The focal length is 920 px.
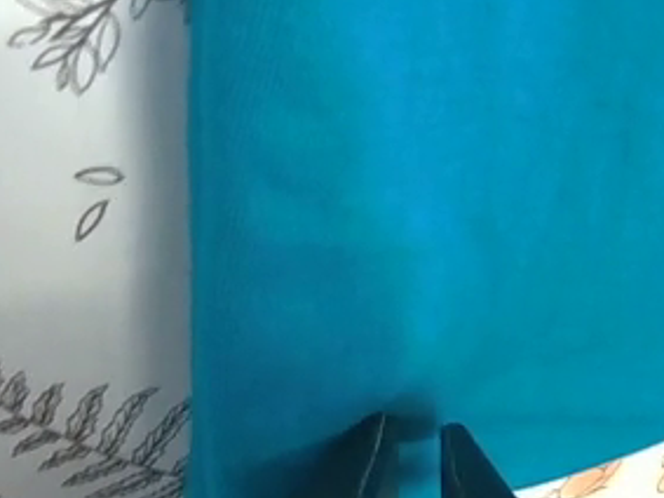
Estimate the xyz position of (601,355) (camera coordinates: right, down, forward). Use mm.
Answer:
(52, 20, 172)

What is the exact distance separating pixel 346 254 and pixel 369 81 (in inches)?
0.94

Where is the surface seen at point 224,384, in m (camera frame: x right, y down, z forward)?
(-0.014, 0.018, 0.123)

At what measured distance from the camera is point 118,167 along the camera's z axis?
10.3cm

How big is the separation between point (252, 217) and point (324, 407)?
0.04 m

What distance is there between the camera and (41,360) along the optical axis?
0.11 metres

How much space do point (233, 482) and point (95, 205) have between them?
1.93 inches

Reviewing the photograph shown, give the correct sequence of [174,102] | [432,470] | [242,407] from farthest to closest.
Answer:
[432,470], [242,407], [174,102]

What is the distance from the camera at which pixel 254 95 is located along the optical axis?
4.08 inches

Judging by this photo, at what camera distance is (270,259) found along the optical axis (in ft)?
0.38

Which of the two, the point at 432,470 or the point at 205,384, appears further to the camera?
the point at 432,470

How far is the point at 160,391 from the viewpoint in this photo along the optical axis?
124mm

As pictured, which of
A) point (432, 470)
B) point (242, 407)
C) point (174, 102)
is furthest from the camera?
point (432, 470)

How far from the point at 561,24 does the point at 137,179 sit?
0.06 metres

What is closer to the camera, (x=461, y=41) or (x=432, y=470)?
(x=461, y=41)

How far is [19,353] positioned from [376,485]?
0.05m

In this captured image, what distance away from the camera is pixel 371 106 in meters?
0.11

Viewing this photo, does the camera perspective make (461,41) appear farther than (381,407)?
No

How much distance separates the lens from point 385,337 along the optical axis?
0.440 ft

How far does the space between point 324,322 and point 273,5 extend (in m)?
0.04

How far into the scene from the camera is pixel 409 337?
137mm

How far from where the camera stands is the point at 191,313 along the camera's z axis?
0.12m

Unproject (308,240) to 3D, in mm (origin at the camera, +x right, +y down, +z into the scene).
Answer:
(-3, -1, 118)
